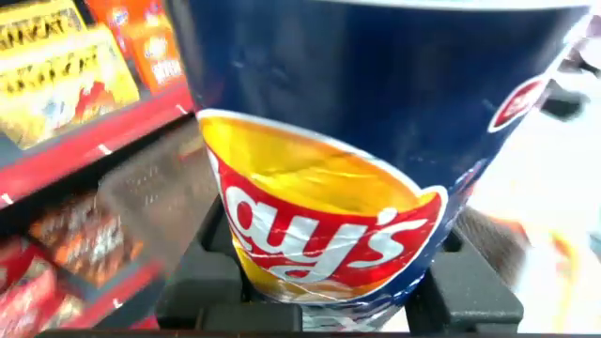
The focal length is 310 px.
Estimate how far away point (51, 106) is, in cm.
41.3
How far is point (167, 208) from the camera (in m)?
0.503
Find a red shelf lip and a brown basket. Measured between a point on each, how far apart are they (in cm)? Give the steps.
Red shelf lip: pixel (40, 169), depth ~ 40.3 cm
Brown basket: pixel (157, 191), depth ~ 50.4 cm
Gap in the image plane ~ 11.5 cm
Depth gap = 50.4 - 40.3 = 10.1 cm
Total distance = sqrt(gap in the image plane**2 + depth gap**2) = sqrt(11.5**2 + 10.1**2) = 15.3 cm
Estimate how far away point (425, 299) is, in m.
0.078
